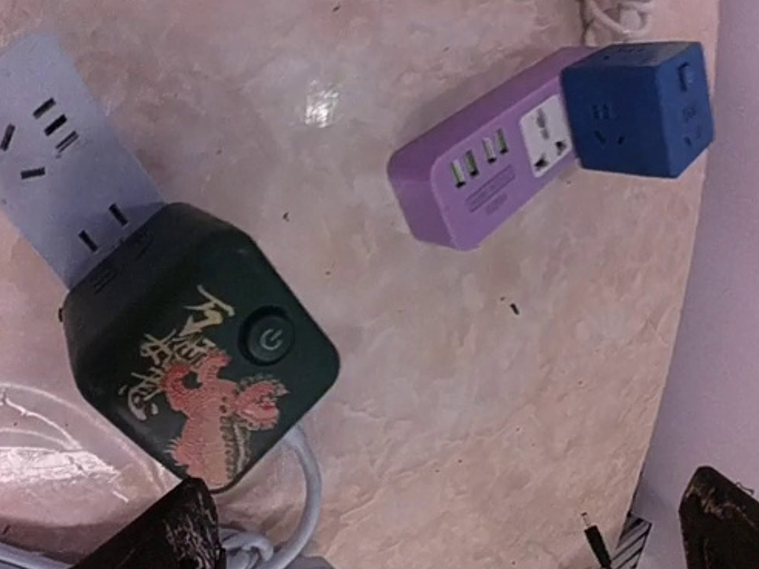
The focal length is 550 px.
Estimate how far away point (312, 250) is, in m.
0.23
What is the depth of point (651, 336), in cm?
47.6
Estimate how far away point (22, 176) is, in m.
0.13
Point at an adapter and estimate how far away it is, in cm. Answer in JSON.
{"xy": [475, 168], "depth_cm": 24.5}
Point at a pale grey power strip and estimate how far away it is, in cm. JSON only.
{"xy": [26, 124], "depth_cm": 12.5}
